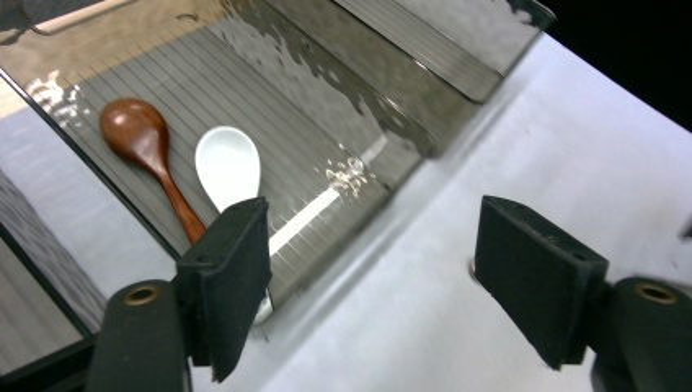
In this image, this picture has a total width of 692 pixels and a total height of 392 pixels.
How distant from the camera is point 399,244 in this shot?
26.6cm

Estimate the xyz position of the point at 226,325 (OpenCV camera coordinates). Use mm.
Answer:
(-24, 26, 71)

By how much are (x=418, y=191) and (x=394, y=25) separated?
0.198m

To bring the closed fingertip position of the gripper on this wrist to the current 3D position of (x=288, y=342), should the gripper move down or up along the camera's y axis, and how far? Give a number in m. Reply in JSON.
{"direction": "down", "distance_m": 0.084}

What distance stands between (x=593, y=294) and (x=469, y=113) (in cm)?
20.4

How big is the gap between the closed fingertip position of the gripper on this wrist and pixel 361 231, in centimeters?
14.9

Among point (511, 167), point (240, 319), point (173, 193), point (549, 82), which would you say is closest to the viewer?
point (240, 319)

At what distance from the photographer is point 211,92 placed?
291 mm

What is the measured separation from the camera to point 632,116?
392 mm

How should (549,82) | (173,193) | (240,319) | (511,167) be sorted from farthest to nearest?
(549,82)
(511,167)
(173,193)
(240,319)

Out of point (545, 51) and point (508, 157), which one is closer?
point (508, 157)

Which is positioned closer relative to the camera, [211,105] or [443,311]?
[443,311]

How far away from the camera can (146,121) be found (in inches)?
9.93

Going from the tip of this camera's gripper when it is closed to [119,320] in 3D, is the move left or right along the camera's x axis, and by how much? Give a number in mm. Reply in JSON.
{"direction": "left", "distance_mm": 47}

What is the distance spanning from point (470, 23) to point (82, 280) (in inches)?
15.25

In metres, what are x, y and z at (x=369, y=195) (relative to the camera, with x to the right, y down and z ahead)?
(0.019, -0.001, 0.279)

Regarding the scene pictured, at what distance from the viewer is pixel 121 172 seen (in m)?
0.245

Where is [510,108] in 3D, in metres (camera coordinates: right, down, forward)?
(0.166, -0.089, 0.357)

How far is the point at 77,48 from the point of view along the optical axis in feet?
0.886

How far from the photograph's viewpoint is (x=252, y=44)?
319 millimetres

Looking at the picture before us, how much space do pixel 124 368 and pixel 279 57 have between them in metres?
0.308

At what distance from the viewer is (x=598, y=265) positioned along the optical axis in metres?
0.065

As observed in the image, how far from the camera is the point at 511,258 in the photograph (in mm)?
86

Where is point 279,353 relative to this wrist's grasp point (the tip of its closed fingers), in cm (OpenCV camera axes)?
(-5.0, 8.9, 10.4)

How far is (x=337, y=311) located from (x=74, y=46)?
11.00 inches

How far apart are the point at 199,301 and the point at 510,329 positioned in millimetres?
249

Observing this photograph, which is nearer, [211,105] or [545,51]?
[211,105]
